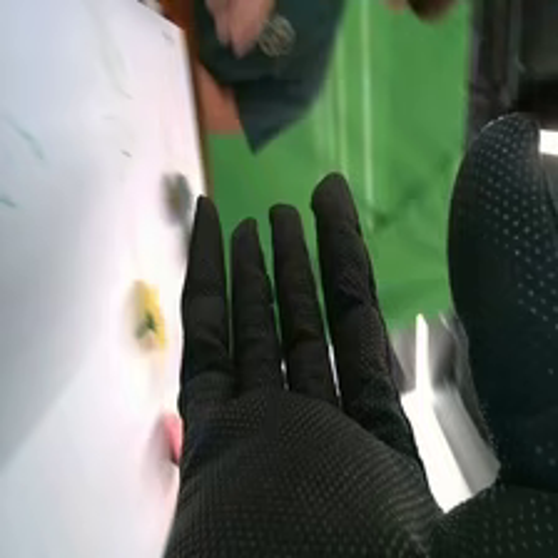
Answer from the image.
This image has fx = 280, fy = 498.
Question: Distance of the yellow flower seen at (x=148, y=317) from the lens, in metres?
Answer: ~0.265 metres

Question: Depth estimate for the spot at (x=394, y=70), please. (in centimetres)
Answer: ~135.5 centimetres

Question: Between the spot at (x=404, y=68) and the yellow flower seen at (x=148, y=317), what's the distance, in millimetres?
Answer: ~1430 millimetres

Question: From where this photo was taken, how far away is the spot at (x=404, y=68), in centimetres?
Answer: ~135.0 centimetres

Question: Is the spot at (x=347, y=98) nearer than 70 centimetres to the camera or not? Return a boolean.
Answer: false

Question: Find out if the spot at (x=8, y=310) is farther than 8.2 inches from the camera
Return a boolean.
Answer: false

